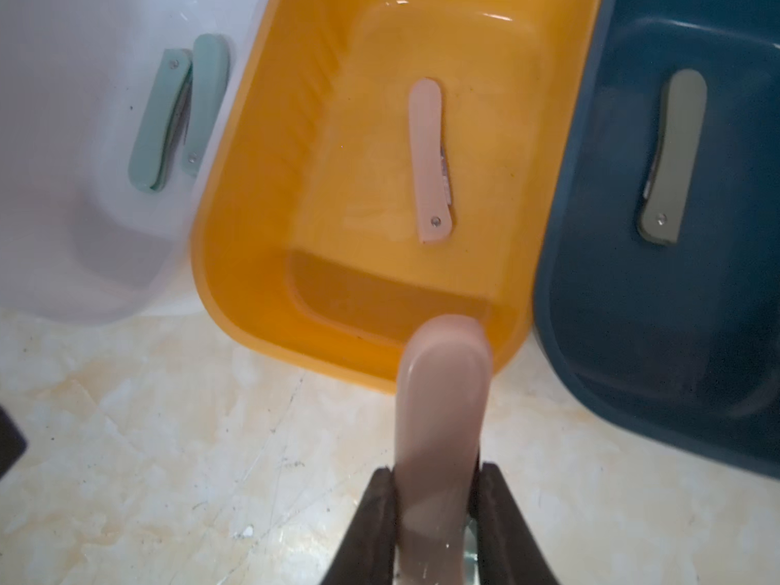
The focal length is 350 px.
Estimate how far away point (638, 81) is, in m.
0.223
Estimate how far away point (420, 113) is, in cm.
22.7
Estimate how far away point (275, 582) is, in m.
0.207
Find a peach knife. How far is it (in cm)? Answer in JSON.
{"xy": [442, 400], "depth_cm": 8.8}
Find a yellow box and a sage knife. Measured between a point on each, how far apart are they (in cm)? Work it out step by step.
Yellow box: at (256, 218), depth ≈ 19.9 cm
Sage knife: at (669, 160), depth ≈ 20.8 cm
Offset in the image plane ≈ 24.6 cm
Depth offset = 20.8 − 19.9 = 0.9 cm
Total distance = √(offset in the image plane² + depth offset²) = √(24.6² + 0.9²) = 24.6 cm
